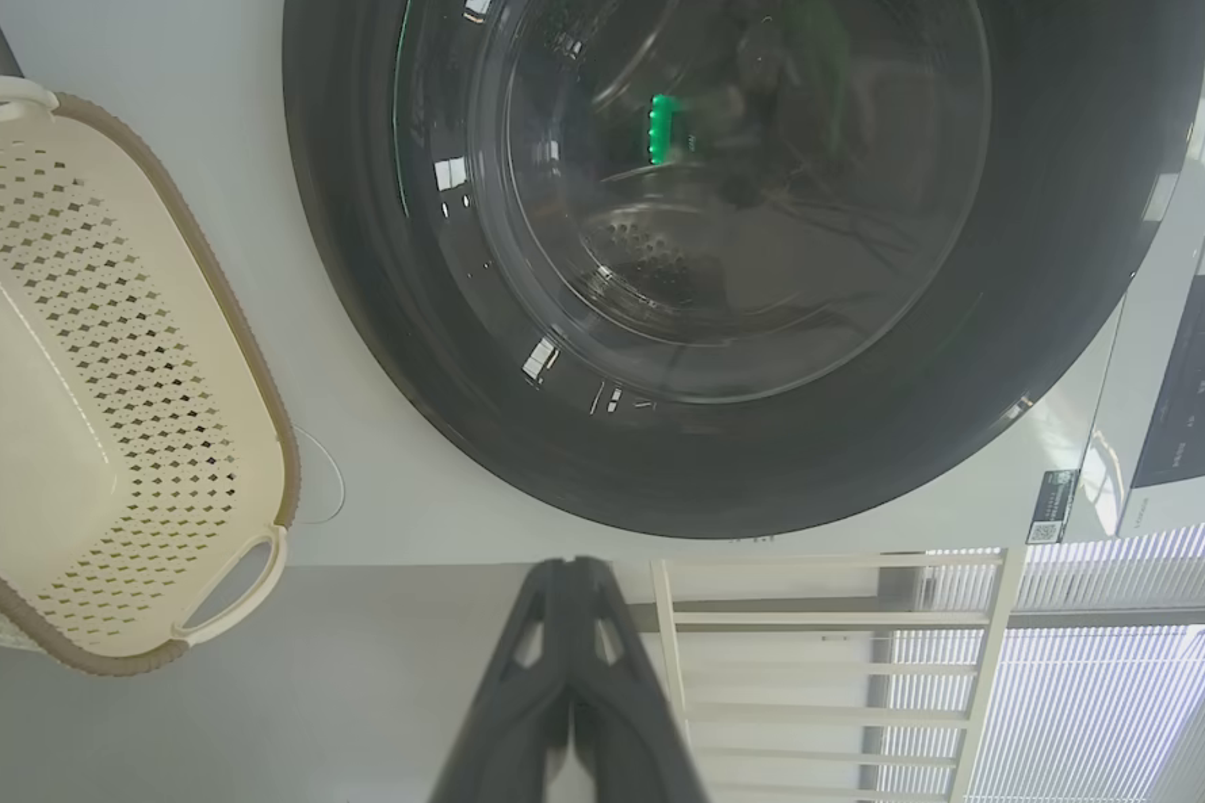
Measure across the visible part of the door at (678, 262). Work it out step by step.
True size ≈ 44.1 cm
Opposite edges: (324, 262), (1140, 262)
Apparent size = 1140 - 324 = 816 px
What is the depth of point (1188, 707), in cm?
158.3
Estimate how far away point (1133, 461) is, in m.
0.414
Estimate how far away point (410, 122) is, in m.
0.359
